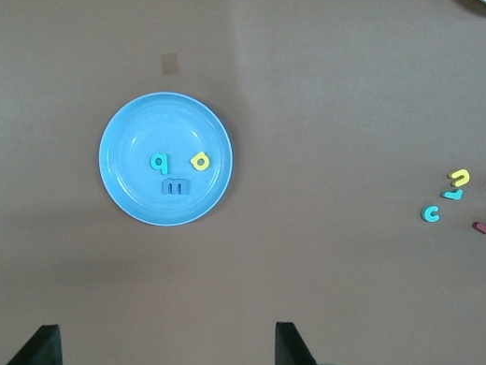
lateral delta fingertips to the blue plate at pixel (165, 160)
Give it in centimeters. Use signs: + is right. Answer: -3.1
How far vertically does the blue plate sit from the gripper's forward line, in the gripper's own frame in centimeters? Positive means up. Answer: +7.7
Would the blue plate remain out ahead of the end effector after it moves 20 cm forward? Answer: Yes
